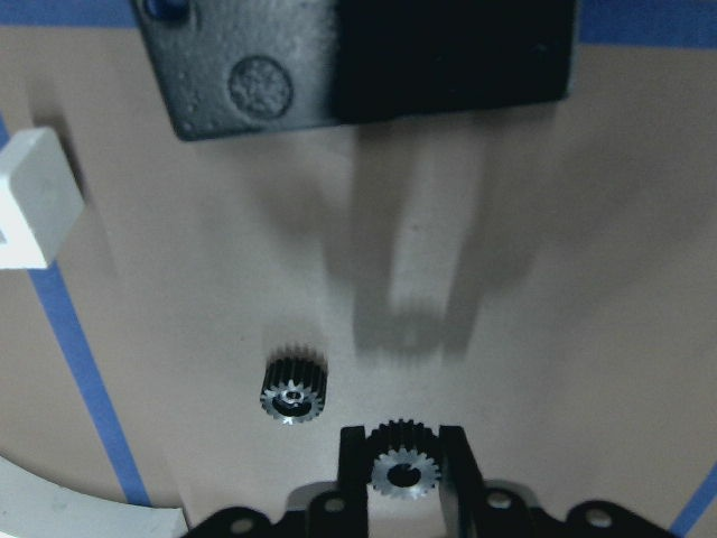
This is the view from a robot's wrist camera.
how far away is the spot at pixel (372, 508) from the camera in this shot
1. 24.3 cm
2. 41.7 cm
1
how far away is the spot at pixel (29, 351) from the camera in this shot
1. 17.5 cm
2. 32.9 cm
1
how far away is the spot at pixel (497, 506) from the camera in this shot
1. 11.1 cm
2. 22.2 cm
1
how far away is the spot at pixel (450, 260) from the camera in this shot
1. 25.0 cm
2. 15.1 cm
2
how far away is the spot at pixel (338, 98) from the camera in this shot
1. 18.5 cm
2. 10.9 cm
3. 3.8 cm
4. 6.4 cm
2
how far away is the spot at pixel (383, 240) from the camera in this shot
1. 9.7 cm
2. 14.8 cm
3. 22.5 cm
2
